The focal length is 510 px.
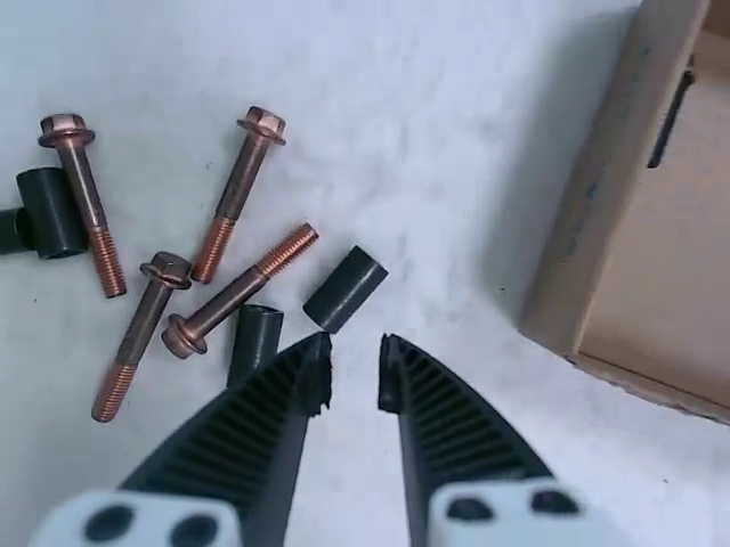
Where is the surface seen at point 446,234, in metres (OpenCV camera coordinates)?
(0.031, -0.017, 0.221)

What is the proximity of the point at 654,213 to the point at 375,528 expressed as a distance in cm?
18.0

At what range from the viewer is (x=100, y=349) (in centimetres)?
23.0

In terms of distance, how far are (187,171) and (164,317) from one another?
66 millimetres

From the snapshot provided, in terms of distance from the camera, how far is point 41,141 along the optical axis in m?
0.22

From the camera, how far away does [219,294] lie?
21.6cm

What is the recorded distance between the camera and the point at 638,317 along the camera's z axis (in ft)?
0.72

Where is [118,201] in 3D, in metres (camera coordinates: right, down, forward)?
(-0.114, -0.032, 0.229)

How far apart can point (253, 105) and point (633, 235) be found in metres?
0.17

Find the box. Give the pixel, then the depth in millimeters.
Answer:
[593, 194], 202 millimeters

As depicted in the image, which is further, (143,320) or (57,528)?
(143,320)

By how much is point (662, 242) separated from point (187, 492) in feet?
0.68

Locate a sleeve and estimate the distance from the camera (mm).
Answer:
[345,288], 207 mm

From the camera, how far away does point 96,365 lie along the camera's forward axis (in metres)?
0.23

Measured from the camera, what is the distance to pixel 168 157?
229 mm

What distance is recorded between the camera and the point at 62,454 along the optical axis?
0.23m

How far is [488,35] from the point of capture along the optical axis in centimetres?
21.8

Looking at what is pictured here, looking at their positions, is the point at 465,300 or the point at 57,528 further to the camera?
the point at 465,300
